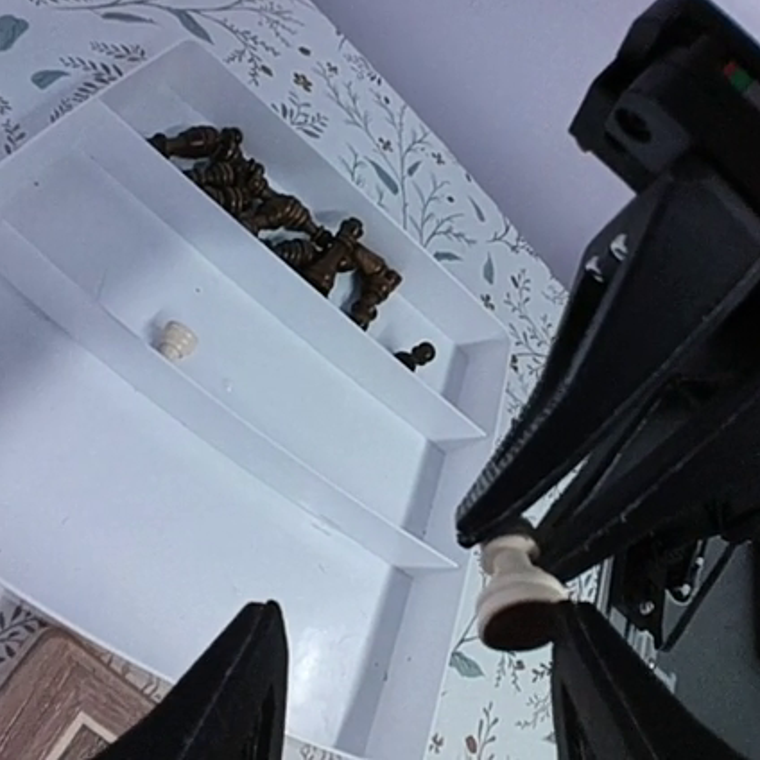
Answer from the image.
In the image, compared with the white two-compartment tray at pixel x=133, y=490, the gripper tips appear lower.
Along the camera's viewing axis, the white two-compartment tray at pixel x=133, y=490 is 21.2cm out.
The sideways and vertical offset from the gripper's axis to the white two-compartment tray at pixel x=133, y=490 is 11.0cm left and 6.3cm down.
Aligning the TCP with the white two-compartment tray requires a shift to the left.
